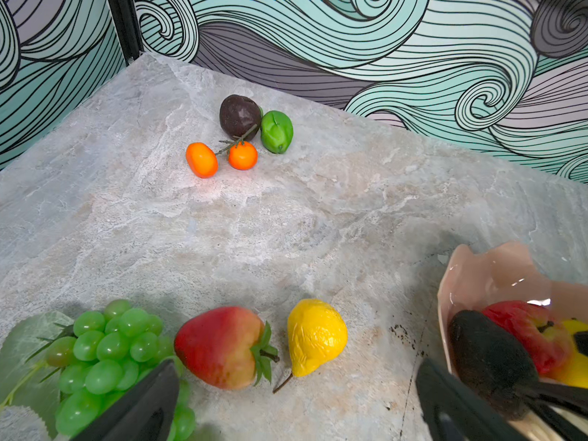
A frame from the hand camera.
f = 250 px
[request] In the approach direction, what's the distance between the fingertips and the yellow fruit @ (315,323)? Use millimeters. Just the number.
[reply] 90
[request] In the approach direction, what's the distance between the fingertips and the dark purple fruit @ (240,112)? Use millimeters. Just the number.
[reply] 323
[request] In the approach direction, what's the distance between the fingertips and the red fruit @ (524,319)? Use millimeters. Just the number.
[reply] 110
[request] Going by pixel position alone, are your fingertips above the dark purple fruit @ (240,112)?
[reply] no
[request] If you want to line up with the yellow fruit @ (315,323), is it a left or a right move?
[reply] right
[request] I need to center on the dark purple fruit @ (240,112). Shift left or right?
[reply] left
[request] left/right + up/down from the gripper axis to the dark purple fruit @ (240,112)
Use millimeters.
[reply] 77 left; 66 up
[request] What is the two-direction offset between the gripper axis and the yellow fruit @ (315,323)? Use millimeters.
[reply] 17 right; 73 down
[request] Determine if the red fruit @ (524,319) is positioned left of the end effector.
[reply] no
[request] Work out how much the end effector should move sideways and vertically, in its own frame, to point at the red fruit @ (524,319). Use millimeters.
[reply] 219 right; 91 down
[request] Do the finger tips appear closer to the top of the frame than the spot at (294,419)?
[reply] yes
